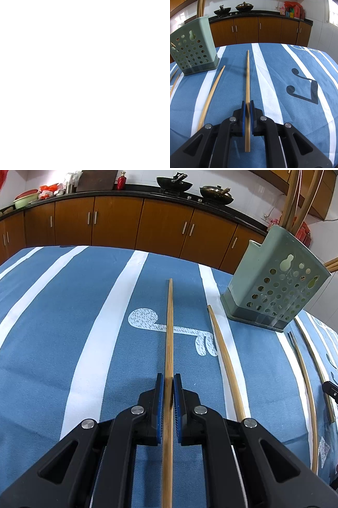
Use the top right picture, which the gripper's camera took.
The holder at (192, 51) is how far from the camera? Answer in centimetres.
The camera is 13.6 cm from the holder at (192, 51).
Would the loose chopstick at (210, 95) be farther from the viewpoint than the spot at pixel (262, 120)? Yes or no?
yes
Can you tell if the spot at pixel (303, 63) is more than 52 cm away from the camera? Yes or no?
no
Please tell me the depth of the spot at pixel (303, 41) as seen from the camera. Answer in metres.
I'd estimate 1.280 m.
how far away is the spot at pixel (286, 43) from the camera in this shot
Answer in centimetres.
The spot at pixel (286, 43) sits about 130.4 cm away.
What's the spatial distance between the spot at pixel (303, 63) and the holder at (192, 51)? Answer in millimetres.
Roughly 317 mm.
